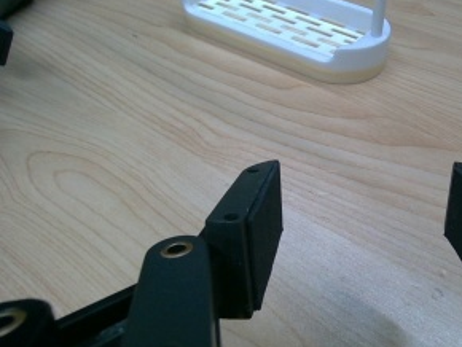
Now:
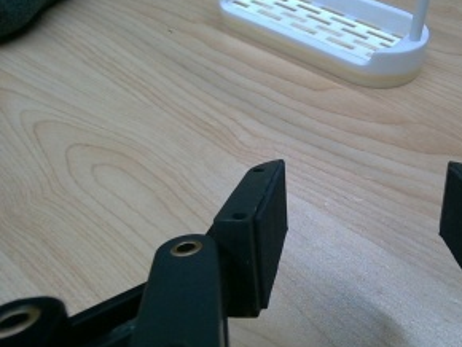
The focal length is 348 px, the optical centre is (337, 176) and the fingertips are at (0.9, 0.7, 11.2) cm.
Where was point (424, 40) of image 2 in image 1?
[386, 35]
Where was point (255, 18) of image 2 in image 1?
[220, 20]
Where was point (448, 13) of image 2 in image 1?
[413, 9]
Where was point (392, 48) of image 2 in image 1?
[355, 44]
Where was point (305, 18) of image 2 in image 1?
[270, 18]
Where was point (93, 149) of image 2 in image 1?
[55, 156]
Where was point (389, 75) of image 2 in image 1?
[354, 71]
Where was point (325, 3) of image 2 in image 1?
[290, 3]
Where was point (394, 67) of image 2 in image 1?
[358, 63]
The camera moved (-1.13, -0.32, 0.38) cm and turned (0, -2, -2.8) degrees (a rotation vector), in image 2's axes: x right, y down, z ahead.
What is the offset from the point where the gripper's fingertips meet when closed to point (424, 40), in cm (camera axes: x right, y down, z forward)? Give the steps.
Match in image 1: (386, 35)
Lens distortion: small
Corrected for the turn = (386, 35) rotated by (0, 2, 2.8) degrees = (405, 37)
Shift in x = 405 - 424 = -19 px
Pixels from centre = 405 - 337 = 68 px
Depth = (focal length × move right - pixels from centre × move ahead) / shift = (348 × (-1.13) - 68 × 0.38) / (-19) = (-393.24 - 25.84) / (-19) = -419.08 / (-19) = 22.1 cm
Right of the camera = (x - centre x) × depth / focal length = (424 - 337) × 22.1 / 348 = 5.5 cm
Down from the camera = (y - centre y) × depth / focal length = (40 - 176) × 22.1 / 348 = -8.6 cm
Offset = (right, down, depth) - fingertips = (5.5, -8.6, 22.1) - (0.9, 0.7, 11.2) = (4.6, -9.3, 10.9) cm
Between the fingers? no
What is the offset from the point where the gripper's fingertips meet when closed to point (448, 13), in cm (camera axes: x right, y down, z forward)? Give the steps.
Match in image 1: (413, 9)
Lens distortion: small
Corrected for the turn = (413, 9) rotated by (0, 2, 2.8) degrees = (434, 12)
Shift in x = 434 - 448 = -14 px
Pixels from centre = 434 - 337 = 97 px
Depth = (focal length × move right - pixels from centre × move ahead) / shift = (348 × (-1.13) - 97 × 0.38) / (-14) = (-393.24 - 36.86) / (-14) = -430.1 / (-14) = 30.7 cm
Right of the camera ≈ 9.9 cm
Down from the camera ≈ -14.5 cm
Offset = (right, down, depth) - fingertips = (9.9, -14.5, 30.7) - (0.9, 0.7, 11.2) = (9.0, -15.2, 19.5) cm
Between the fingers? no
